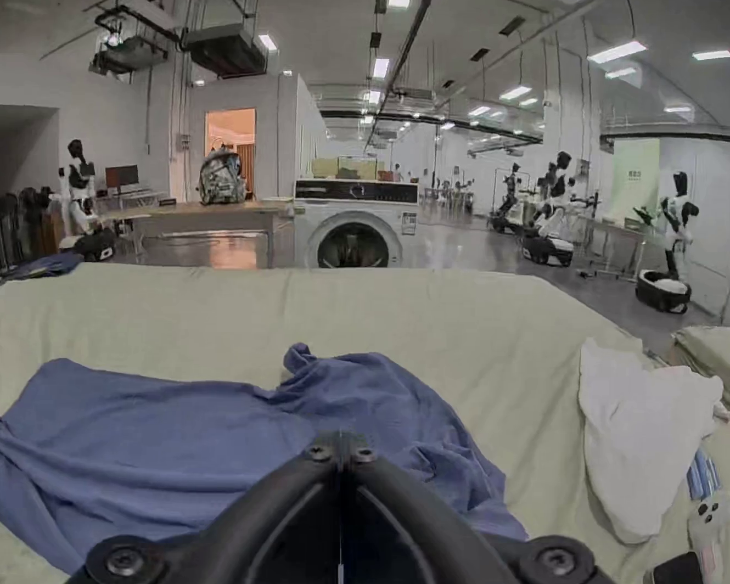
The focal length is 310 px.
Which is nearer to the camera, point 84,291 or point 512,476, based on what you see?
point 512,476

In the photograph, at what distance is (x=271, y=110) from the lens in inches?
214.34

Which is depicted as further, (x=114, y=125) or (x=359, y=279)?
(x=114, y=125)

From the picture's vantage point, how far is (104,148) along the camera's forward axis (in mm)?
3796

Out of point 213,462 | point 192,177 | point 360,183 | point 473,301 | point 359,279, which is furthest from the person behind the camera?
point 192,177

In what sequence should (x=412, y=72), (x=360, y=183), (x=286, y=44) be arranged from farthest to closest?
1. (x=412, y=72)
2. (x=286, y=44)
3. (x=360, y=183)

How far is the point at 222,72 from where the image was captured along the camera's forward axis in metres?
4.726

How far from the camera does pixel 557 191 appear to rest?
11.697 feet

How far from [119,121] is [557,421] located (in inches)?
271.27

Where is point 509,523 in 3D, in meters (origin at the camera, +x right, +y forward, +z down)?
(0.139, 0.217, 0.211)

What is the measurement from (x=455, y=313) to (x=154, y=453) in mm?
611

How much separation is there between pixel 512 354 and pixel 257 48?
21.804 feet

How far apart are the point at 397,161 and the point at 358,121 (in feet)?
4.991

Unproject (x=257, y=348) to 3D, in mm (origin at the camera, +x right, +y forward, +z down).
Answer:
(-181, 500, 95)

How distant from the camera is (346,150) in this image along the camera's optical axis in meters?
7.634

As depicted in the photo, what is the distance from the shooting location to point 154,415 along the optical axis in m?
0.319

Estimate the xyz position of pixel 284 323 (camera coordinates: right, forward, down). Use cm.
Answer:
(-15.6, 58.8, 6.1)

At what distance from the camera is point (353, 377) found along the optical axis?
0.392m

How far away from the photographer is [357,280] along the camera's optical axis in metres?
0.859

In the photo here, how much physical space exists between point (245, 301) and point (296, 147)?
6108 mm

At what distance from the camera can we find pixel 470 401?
1.323 feet

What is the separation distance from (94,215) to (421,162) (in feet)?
22.543

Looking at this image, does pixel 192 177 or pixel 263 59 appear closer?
pixel 263 59
